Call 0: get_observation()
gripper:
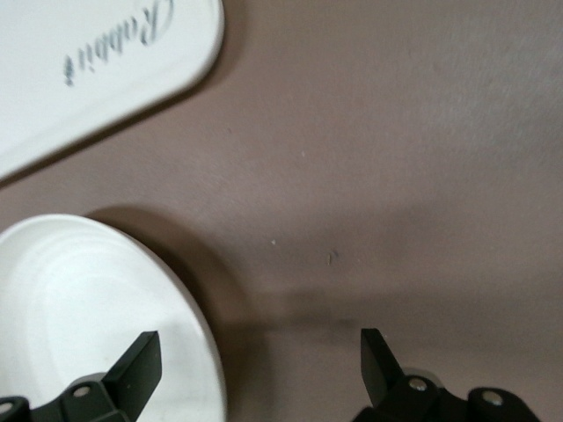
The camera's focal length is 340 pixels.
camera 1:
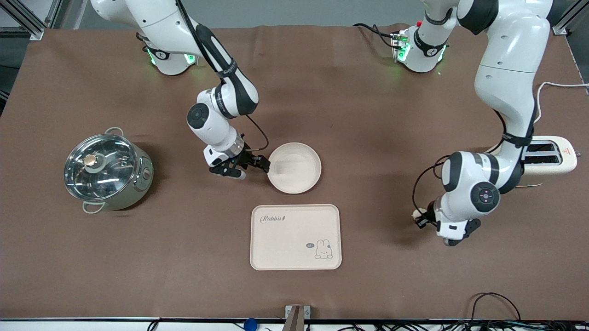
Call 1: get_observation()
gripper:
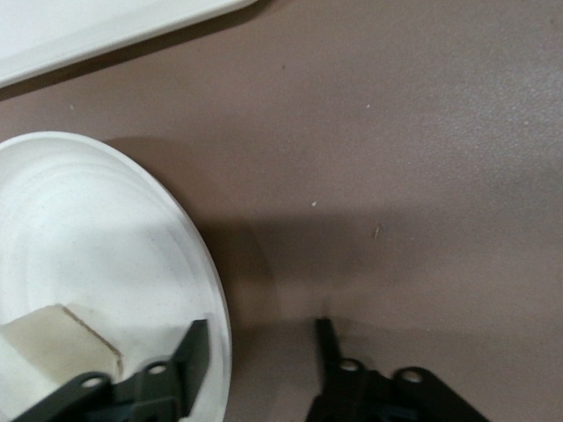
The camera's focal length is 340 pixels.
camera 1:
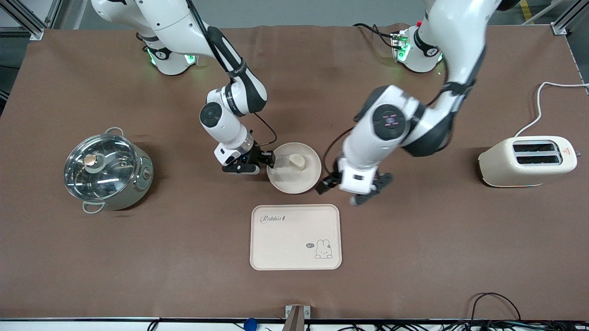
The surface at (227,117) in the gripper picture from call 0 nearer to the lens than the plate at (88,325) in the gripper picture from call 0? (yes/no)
Yes.
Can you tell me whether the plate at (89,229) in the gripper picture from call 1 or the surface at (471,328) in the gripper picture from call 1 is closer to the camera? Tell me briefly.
Closer: the surface at (471,328) in the gripper picture from call 1
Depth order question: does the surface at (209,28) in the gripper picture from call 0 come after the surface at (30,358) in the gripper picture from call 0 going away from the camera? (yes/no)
No.
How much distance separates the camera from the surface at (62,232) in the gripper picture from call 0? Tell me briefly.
It's roughly 0.208 metres from the lens.
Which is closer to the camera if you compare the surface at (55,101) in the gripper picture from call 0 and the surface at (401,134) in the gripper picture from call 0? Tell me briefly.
I'd say the surface at (401,134) in the gripper picture from call 0.
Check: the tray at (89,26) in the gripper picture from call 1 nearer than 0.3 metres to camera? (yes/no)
Yes.
